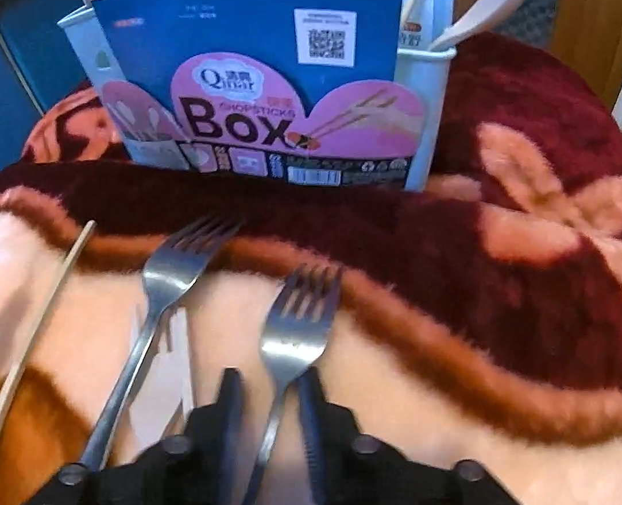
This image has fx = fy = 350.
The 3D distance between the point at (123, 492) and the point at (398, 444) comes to 3.4 in.
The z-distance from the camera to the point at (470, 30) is 4.3 in.
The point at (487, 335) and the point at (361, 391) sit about 2.2 in from each other.
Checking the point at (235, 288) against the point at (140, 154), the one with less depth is the point at (235, 288).
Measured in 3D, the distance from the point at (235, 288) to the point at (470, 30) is 5.8 in.
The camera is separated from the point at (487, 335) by 4.9 in.
